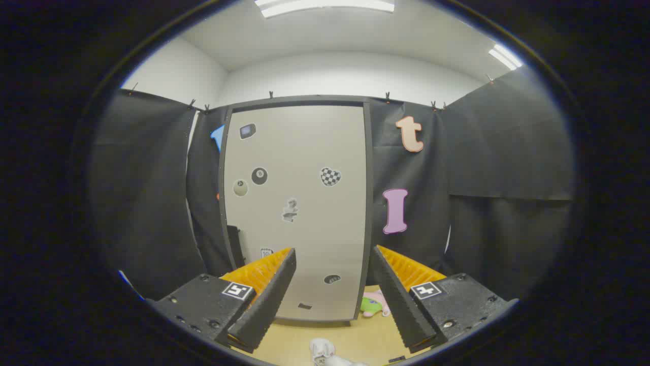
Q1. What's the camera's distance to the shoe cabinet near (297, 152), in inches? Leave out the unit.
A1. 14.6

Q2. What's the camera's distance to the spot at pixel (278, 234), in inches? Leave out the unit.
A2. 14.3

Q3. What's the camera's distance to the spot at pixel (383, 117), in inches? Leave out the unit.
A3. 33.3

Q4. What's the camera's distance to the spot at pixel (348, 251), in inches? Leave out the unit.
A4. 14.3

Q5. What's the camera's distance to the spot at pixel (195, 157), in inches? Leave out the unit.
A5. 35.7

